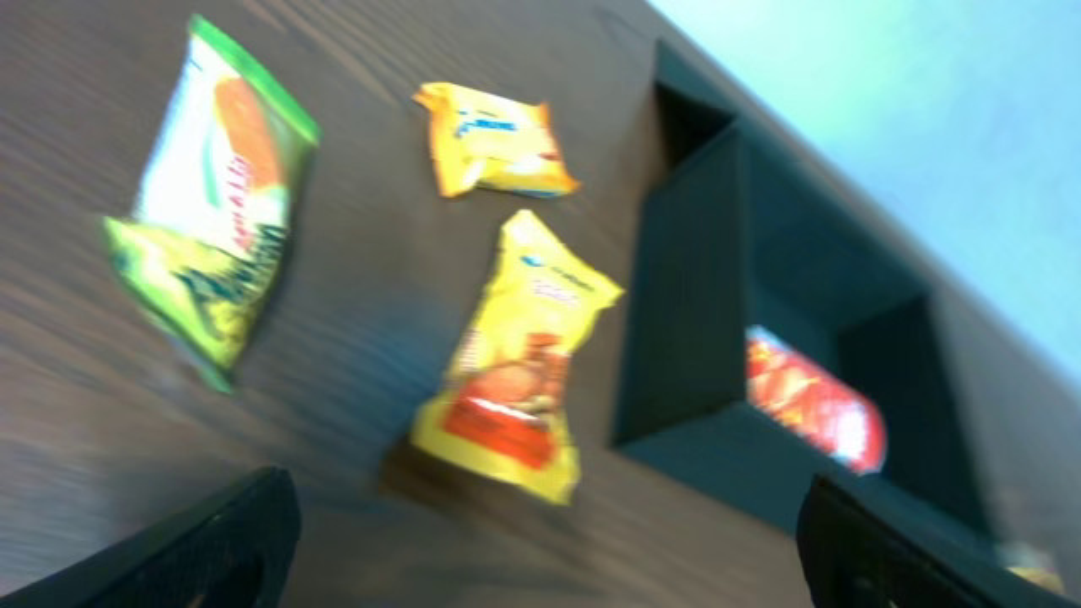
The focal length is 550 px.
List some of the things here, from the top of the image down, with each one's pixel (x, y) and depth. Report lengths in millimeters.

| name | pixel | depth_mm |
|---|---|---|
| yellow snack packet | [475, 137] | 267 |
| black plastic box | [737, 235] | 258 |
| yellow snack packet | [201, 244] | 168 |
| red snack packet | [784, 384] | 244 |
| yellow snack packet | [499, 414] | 203 |

